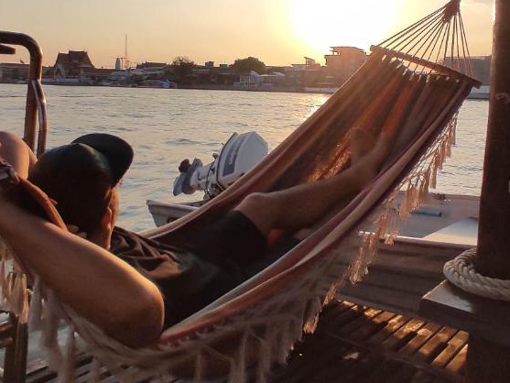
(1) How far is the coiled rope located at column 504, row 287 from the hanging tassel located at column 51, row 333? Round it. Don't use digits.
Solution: three feet
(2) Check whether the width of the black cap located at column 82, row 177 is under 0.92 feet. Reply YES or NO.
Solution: YES
